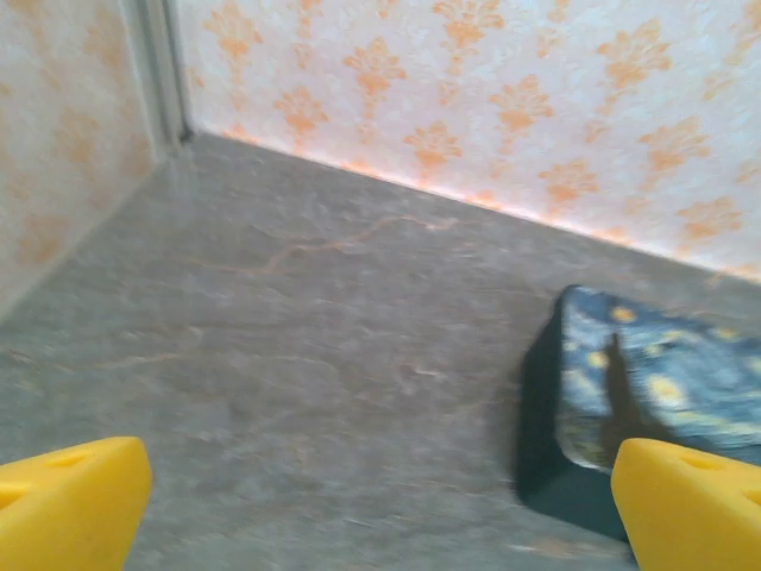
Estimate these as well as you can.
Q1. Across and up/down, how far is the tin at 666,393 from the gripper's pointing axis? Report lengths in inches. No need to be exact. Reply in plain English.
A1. Move 6 inches to the right and 4 inches down.

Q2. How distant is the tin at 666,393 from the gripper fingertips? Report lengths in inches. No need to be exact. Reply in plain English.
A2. 9 inches in a straight line.

